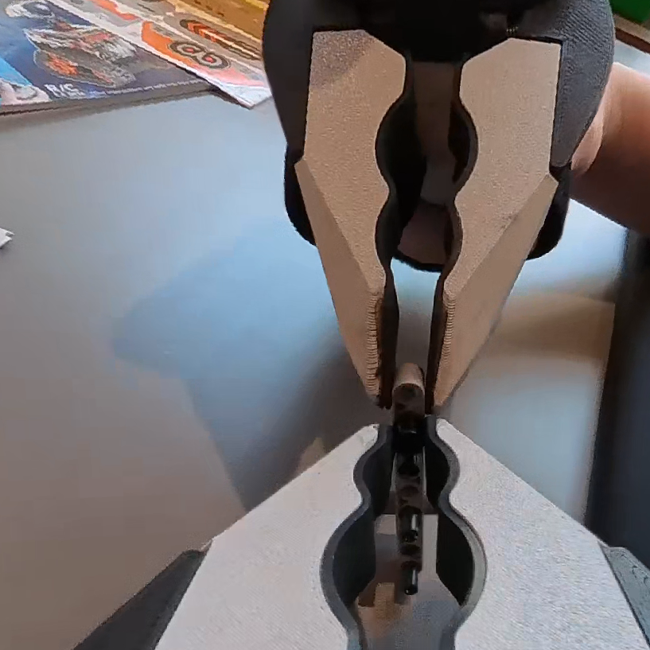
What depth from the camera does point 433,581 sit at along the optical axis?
0.182 meters

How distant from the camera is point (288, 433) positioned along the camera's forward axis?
218 millimetres

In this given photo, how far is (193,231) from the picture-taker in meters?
0.295

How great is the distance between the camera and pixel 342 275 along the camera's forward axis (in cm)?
16.1

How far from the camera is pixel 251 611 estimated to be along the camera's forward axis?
8.0cm

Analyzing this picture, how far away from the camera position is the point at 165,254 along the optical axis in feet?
0.919
